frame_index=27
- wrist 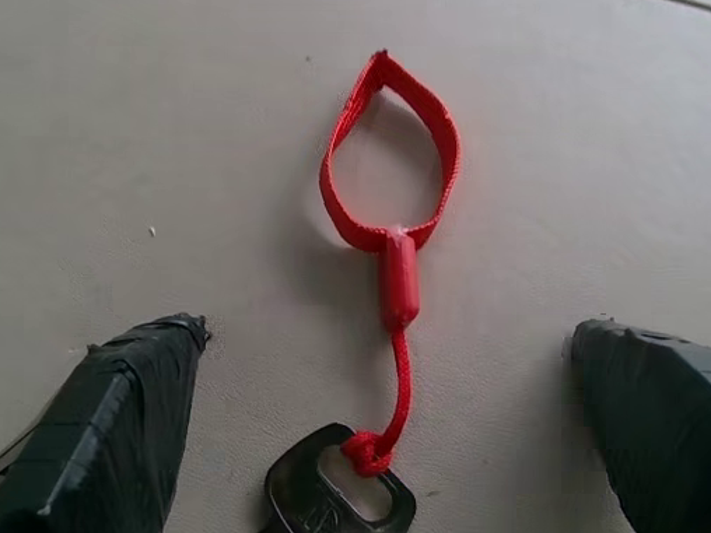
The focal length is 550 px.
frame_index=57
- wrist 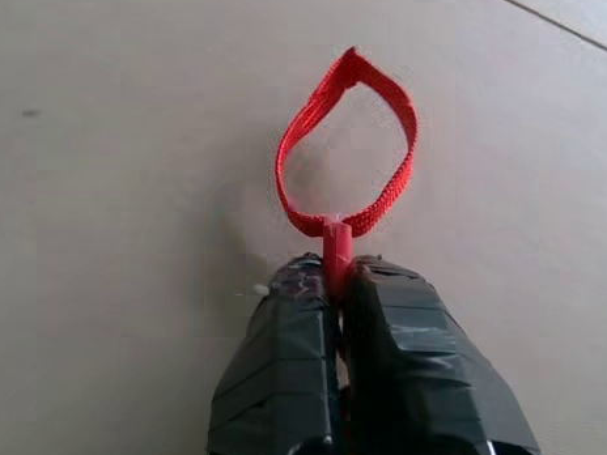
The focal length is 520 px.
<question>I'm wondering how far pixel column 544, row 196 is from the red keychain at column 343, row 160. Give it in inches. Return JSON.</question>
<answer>{"estimate_in": 2.1}</answer>
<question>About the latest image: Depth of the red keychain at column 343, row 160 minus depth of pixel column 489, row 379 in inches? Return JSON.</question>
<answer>{"estimate_in": 2.7}</answer>
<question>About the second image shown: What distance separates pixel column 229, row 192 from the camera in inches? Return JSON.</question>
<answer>{"estimate_in": 4.8}</answer>
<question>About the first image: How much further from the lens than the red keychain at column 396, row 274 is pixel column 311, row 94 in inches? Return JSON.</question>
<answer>{"estimate_in": 1.1}</answer>
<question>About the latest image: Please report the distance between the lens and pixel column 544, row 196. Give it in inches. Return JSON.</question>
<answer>{"estimate_in": 5.2}</answer>
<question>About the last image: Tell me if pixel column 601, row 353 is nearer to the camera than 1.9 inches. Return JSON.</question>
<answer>{"estimate": false}</answer>
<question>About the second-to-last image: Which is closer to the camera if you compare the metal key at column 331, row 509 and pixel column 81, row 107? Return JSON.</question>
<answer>{"estimate": "metal key at column 331, row 509"}</answer>
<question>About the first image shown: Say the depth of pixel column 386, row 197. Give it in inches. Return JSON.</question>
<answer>{"estimate_in": 4.6}</answer>
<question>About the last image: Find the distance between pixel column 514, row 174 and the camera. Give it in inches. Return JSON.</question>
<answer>{"estimate_in": 5.3}</answer>
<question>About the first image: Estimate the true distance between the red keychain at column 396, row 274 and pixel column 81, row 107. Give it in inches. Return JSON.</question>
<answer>{"estimate_in": 3.4}</answer>
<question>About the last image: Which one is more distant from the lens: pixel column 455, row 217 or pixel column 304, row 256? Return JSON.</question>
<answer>{"estimate": "pixel column 455, row 217"}</answer>
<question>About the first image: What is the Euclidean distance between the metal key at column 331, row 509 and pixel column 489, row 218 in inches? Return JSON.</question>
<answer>{"estimate_in": 2.6}</answer>
